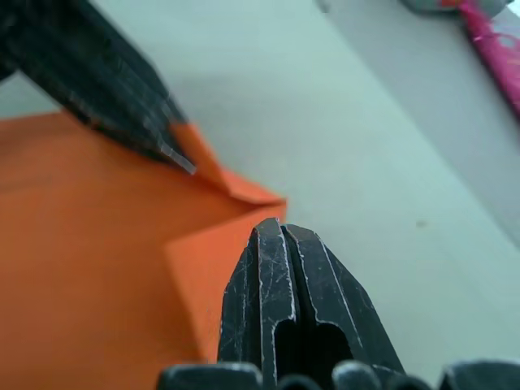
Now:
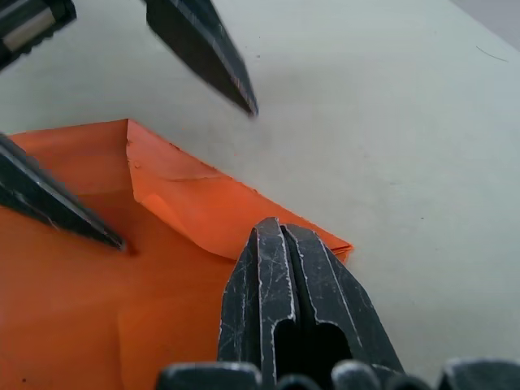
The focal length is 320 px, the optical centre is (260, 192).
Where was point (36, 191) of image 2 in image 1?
moved
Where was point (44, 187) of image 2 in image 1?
moved
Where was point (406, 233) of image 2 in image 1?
hidden
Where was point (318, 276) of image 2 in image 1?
on the gripper
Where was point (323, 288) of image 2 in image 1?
on the gripper
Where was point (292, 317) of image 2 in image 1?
on the gripper
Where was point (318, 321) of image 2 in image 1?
on the gripper
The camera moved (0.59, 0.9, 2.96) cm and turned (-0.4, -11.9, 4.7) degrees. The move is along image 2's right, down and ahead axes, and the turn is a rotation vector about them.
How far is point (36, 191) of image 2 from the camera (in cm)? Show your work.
Match in image 1: it moved, so can't triangulate
Depth ~ 8.8 cm
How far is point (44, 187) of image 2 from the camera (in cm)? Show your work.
Match in image 1: it moved, so can't triangulate
Depth ~ 8.9 cm
